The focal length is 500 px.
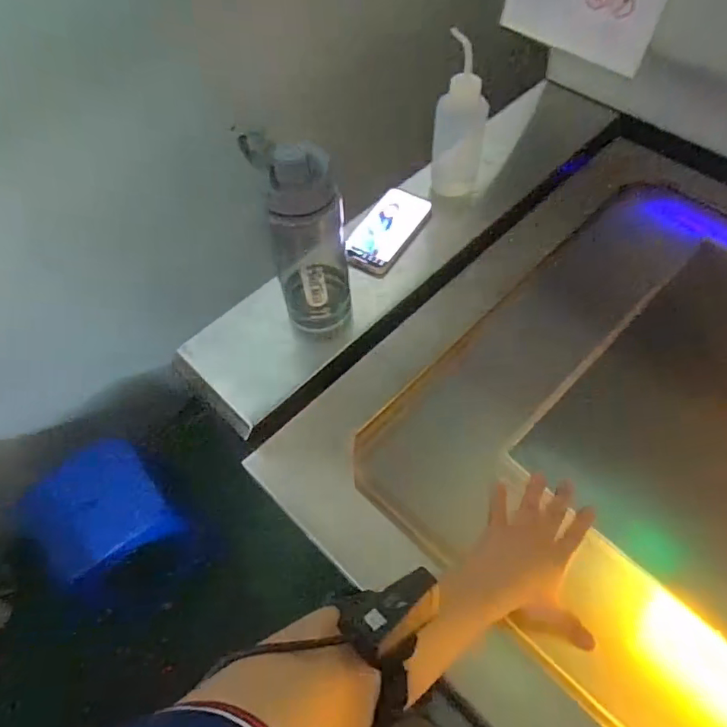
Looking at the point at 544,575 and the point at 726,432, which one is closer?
the point at 544,575

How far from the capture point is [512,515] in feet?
1.90

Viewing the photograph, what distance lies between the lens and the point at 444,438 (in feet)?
2.27

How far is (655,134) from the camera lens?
0.91m

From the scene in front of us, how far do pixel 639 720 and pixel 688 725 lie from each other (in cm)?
6.6

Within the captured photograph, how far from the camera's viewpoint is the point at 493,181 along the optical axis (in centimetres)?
103.3

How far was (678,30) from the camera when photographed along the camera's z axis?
0.81 metres

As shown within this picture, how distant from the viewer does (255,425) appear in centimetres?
62.2

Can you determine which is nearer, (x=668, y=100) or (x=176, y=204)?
(x=668, y=100)

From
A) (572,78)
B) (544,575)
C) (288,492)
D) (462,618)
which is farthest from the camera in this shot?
(572,78)

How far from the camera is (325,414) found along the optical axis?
63.9 centimetres

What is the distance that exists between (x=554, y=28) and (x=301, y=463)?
67.5 centimetres

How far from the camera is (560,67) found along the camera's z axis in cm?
95.1

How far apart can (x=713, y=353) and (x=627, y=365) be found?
0.15 meters

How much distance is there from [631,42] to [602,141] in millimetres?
323

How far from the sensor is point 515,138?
3.378 ft

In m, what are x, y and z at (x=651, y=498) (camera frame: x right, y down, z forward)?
(0.577, 0.270, 1.009)

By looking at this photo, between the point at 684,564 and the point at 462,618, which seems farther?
the point at 684,564

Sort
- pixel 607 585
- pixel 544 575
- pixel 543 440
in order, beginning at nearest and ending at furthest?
pixel 544 575, pixel 607 585, pixel 543 440

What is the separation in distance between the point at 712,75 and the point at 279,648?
40.73 inches

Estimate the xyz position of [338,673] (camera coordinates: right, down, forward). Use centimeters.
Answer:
(-1.6, 19.6, 31.9)

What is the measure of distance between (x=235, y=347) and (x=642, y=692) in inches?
32.80

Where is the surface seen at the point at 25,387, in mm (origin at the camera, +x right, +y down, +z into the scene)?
(-910, 65, 1357)
